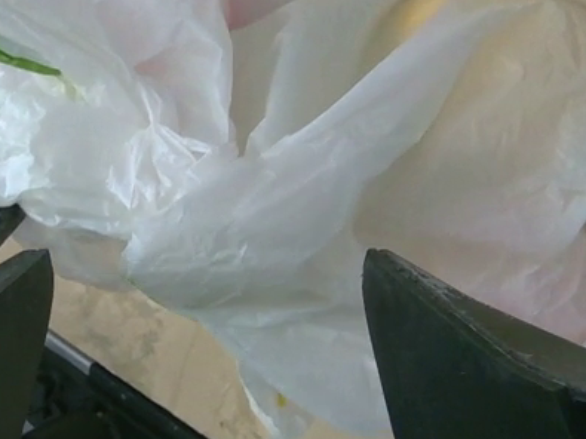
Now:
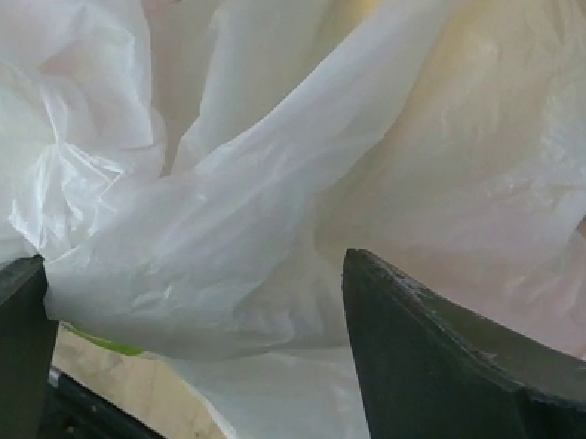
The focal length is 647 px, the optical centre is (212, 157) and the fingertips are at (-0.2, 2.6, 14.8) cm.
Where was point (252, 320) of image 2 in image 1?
[311, 282]
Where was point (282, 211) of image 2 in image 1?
[338, 192]
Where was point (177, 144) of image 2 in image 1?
[246, 139]
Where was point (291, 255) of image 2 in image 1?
[343, 231]
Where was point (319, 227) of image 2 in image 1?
[360, 215]
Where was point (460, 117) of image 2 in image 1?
[487, 126]
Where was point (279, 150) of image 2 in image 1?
[335, 142]
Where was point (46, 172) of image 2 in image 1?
[140, 148]
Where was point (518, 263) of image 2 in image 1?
[531, 254]
